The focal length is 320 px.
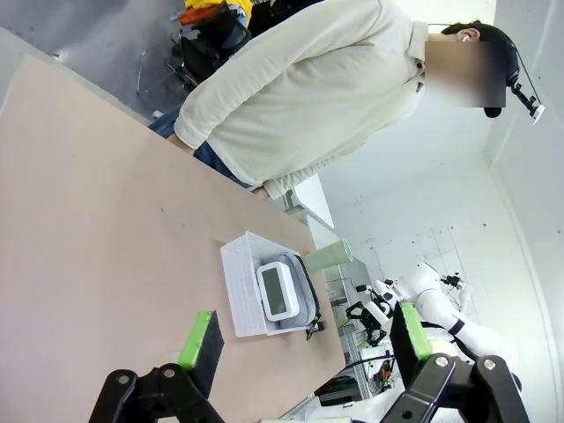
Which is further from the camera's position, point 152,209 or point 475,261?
point 475,261

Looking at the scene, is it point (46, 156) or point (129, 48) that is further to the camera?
point (129, 48)

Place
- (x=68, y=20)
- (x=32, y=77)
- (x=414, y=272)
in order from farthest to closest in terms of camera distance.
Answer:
(x=68, y=20) > (x=414, y=272) > (x=32, y=77)

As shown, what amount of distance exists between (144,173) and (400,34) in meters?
0.65

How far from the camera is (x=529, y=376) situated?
2.36 m

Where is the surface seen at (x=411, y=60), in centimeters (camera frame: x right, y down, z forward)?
(32.4, -39.1, 69.1)

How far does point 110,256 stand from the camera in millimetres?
396

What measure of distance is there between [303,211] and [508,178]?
3.12 metres

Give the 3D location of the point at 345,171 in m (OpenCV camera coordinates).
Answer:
(0.754, -0.536, 3.742)

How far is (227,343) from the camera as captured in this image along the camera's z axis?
56.1 centimetres

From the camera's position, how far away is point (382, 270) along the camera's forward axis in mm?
3717

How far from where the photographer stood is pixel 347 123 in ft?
2.61

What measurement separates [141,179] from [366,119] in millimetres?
581

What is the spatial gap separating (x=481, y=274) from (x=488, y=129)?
5.699 feet

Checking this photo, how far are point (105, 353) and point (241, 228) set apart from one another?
0.49 meters

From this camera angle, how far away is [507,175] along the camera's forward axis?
10.305 ft

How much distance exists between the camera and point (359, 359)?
207.7cm

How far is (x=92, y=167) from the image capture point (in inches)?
16.24

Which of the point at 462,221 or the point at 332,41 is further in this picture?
the point at 462,221

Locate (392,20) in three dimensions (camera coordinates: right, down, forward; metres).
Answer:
(0.257, -0.455, 0.615)

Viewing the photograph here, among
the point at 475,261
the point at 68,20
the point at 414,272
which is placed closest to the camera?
the point at 414,272

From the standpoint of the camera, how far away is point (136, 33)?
219.1 centimetres

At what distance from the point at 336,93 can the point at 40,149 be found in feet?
2.03
